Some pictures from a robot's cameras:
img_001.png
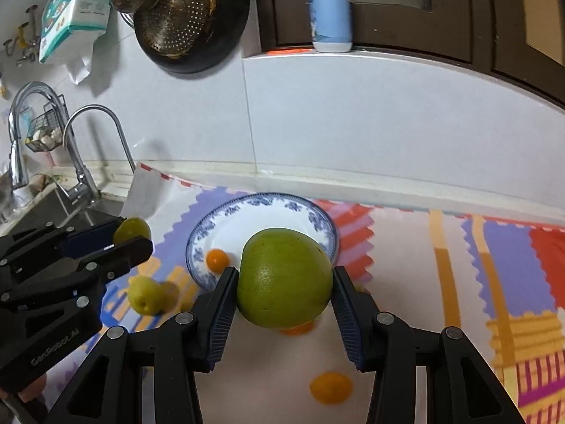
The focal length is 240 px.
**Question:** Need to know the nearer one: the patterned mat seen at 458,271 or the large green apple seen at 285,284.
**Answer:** the large green apple

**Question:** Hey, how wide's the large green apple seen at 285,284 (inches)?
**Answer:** 1.6 inches

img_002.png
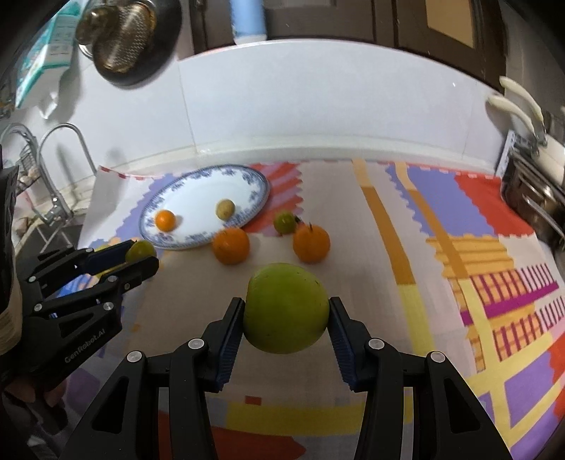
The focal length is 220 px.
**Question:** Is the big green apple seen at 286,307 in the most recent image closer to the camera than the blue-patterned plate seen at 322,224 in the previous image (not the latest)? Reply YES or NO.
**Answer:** YES

